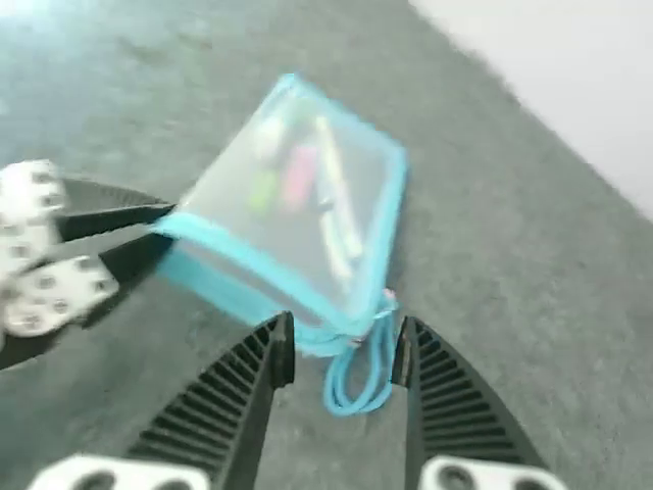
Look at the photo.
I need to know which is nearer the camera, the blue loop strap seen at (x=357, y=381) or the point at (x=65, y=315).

The point at (x=65, y=315).

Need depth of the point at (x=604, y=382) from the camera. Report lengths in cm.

35.4 cm.

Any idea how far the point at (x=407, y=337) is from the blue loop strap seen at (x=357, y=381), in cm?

20.7 cm.

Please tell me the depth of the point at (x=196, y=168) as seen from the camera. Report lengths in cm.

34.5 cm.

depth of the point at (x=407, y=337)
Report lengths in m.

0.117 m.

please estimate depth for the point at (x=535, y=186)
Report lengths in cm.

41.0 cm.

